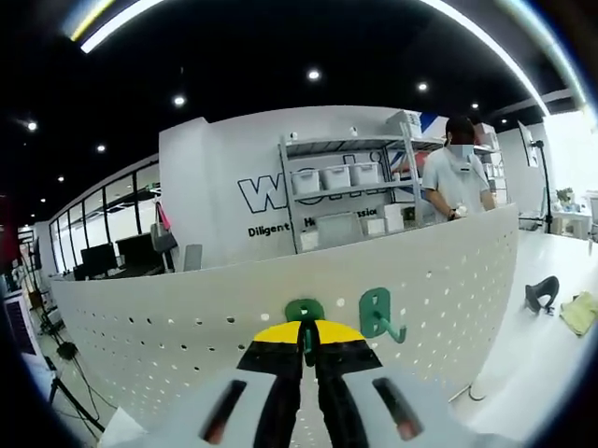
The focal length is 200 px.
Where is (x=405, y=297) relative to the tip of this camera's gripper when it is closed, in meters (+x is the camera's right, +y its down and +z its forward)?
(0.082, 0.003, 0.009)

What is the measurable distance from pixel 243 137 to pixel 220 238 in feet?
4.489

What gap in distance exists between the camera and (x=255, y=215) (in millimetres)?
2474

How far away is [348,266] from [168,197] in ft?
8.648

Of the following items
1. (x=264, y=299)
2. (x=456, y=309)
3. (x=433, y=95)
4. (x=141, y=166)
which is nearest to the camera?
(x=264, y=299)

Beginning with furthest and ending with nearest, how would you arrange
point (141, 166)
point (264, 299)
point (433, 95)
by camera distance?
point (141, 166)
point (433, 95)
point (264, 299)

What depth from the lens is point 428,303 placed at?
0.138 meters

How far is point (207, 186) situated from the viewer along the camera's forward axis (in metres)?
2.191

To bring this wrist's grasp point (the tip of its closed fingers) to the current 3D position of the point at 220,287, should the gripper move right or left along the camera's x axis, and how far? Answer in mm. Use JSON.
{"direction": "left", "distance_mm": 51}

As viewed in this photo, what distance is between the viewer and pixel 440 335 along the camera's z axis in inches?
5.77

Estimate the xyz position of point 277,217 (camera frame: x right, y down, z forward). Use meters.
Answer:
(-0.340, -0.140, 2.519)

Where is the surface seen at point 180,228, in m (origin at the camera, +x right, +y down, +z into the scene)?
(-1.524, -0.008, 2.119)

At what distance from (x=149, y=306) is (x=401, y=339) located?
178 mm

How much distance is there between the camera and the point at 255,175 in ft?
7.962

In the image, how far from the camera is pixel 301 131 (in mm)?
2455

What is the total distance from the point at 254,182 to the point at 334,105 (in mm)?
1628

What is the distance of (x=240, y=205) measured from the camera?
2.432 m

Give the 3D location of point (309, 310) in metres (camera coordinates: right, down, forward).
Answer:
(0.004, 0.054, 0.123)

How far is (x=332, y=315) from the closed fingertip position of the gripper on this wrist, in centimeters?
2.4

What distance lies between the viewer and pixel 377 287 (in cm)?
12.9

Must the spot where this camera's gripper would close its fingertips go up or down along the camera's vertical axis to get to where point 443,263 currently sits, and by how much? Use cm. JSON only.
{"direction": "up", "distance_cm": 2.1}

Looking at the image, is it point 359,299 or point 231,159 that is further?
point 231,159

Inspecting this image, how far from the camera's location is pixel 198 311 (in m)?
0.116

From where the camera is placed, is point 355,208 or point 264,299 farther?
point 355,208

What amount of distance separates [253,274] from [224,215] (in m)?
2.500

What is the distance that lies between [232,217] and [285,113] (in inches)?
62.92

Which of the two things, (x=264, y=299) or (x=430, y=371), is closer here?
(x=264, y=299)
